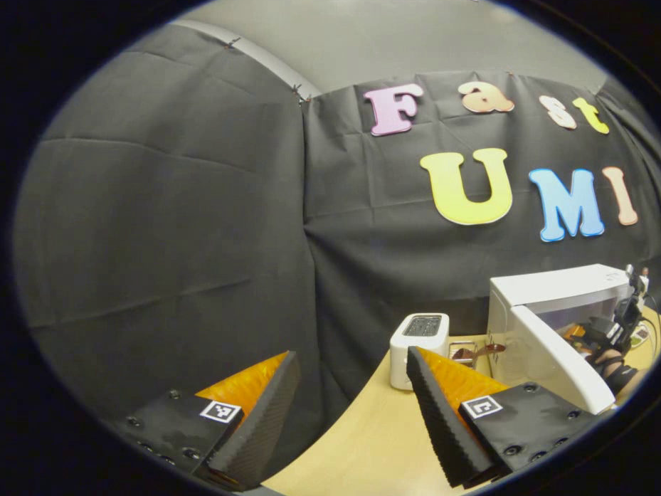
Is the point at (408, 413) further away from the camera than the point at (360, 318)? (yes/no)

No.

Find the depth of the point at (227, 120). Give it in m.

0.637

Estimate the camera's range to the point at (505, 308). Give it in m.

0.385

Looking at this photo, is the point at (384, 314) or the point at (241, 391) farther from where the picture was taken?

point at (384, 314)

